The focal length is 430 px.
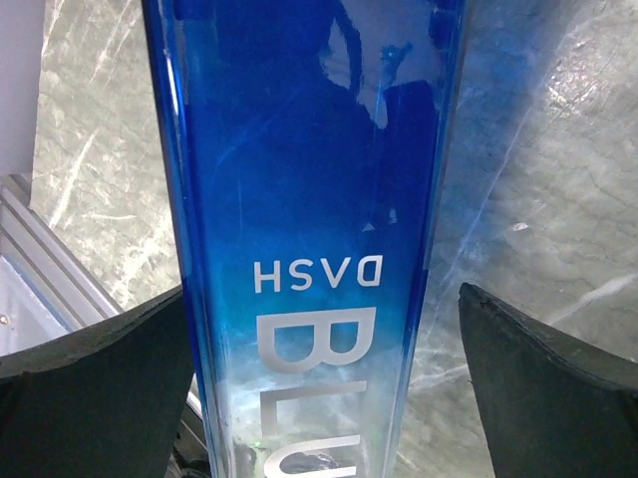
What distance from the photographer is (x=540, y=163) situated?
0.134 m

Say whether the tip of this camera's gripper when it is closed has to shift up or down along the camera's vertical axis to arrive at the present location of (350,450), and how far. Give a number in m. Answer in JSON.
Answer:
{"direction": "down", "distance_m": 0.045}

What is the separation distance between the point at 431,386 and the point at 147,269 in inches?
7.49

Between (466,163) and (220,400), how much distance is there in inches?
4.29

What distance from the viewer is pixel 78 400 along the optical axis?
8.1 cm

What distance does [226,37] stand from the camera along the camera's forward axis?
76 mm

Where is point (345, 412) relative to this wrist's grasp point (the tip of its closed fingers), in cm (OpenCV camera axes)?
(0.2, 3.0, -3.0)

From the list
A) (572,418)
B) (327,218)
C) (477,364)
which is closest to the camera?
(572,418)

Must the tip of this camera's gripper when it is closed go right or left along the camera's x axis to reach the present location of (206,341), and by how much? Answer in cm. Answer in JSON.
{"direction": "left", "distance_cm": 3.2}

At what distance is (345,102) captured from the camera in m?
0.083

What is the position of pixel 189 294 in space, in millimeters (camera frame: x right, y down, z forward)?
(-29, 13, 101)

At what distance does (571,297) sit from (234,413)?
112mm

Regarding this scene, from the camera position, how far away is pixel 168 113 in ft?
0.268

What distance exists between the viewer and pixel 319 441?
0.123 m

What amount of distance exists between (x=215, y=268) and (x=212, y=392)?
0.122 feet

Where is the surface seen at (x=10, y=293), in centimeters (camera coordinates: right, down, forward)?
(-27.2, 4.8, 39.8)

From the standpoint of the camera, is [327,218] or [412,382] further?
[412,382]

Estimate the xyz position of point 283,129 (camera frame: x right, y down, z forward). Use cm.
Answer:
(-0.7, -2.1, 8.4)

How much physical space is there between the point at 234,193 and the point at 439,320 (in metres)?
0.110

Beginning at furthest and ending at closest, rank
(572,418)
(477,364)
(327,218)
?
1. (477,364)
2. (327,218)
3. (572,418)

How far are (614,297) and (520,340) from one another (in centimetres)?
6.3

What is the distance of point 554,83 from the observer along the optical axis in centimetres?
12.7

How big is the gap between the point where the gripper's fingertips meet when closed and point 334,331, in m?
0.043

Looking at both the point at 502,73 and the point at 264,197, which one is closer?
the point at 264,197

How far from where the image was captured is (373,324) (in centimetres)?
10.7

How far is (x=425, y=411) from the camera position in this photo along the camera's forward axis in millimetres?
181

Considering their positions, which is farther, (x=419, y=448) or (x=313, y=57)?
(x=419, y=448)
